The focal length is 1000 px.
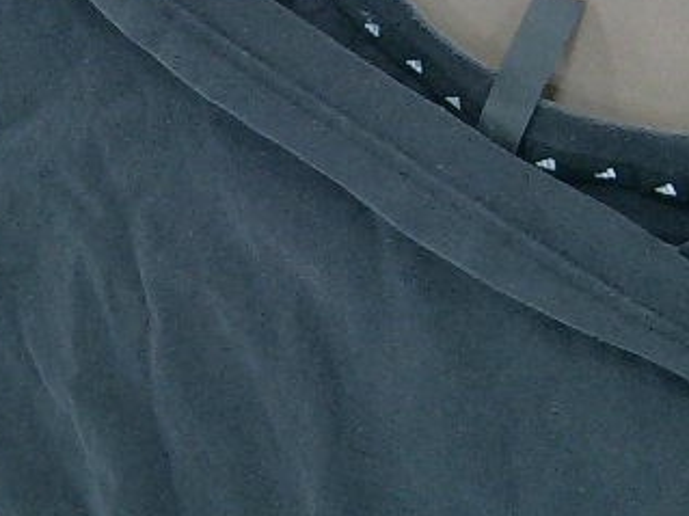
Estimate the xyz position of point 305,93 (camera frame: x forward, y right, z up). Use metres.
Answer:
(0.346, -0.014, 0.057)

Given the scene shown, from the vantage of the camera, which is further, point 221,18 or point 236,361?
point 236,361

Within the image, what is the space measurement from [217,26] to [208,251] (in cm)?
9.5

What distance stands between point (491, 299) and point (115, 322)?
16.8cm

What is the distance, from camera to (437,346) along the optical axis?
0.37m

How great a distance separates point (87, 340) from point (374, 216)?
0.15 m

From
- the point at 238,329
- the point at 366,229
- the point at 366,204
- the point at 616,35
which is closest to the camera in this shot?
the point at 616,35

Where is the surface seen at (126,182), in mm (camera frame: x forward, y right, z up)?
(412, -91, 32)

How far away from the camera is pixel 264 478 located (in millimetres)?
418

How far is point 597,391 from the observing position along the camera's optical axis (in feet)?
1.17

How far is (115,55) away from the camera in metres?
0.40

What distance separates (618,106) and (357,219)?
0.10 meters

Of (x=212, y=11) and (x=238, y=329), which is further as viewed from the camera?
(x=238, y=329)

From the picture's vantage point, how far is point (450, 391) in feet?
1.23

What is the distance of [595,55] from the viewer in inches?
12.87

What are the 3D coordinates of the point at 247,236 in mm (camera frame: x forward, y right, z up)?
(393, -38, 9)

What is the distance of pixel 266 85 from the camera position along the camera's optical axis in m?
0.35

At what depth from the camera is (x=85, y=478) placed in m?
0.46

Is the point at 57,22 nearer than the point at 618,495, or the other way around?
the point at 618,495

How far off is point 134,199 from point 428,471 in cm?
16.1

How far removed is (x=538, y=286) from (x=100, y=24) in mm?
204

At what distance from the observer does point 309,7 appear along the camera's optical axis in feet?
1.19

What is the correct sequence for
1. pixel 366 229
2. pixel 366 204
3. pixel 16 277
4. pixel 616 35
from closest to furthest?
pixel 616 35 → pixel 366 204 → pixel 366 229 → pixel 16 277
